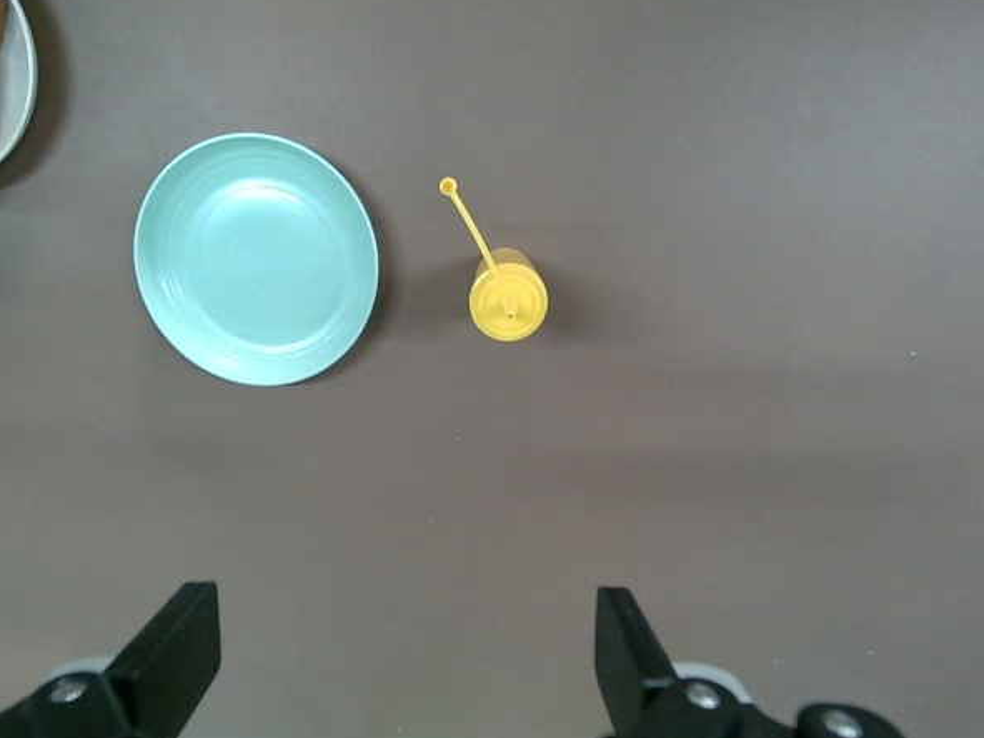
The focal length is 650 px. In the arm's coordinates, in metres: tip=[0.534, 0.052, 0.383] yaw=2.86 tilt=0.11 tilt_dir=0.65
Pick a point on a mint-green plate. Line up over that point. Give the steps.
Mint-green plate: at (253, 242)
Where the gripper would land: (468, 342)
Offset right in the image ~ -0.176 m
Offset up in the image ~ 0.084 m
Image right, in the arm's axes = (cos(yaw), sin(yaw)) = (cos(2.86), sin(2.86)) = (-0.961, 0.278)
Image up, in the arm's axes = (-sin(yaw), cos(yaw)) = (-0.278, -0.961)
Move = offset right * image right + offset up * image up = -0.176 * (-0.961, 0.278) + 0.084 * (-0.278, -0.961) = (0.146, -0.130) m
New position = tip + move = (0.534, 0.052) + (0.146, -0.130) = (0.680, -0.078) m
Length of the move = sqrt(0.146**2 + (-0.130)**2) = 0.195 m
Already lined up (within 0.02 m)? 0.195 >= 0.02, so no
